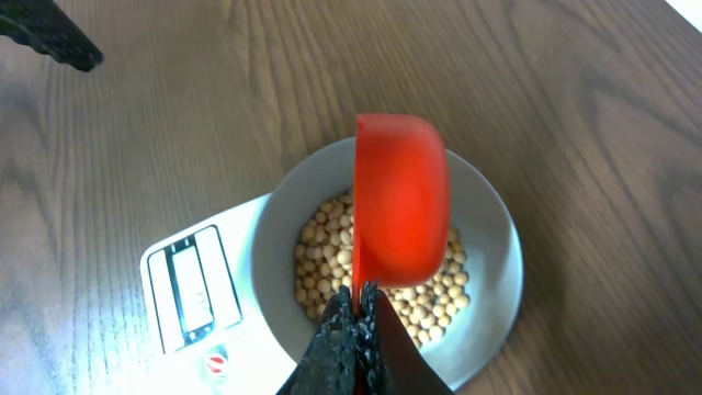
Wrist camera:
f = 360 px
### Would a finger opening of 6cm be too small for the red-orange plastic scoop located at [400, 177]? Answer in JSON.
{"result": false}

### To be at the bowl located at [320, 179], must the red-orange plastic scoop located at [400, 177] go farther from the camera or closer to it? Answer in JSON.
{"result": "farther"}

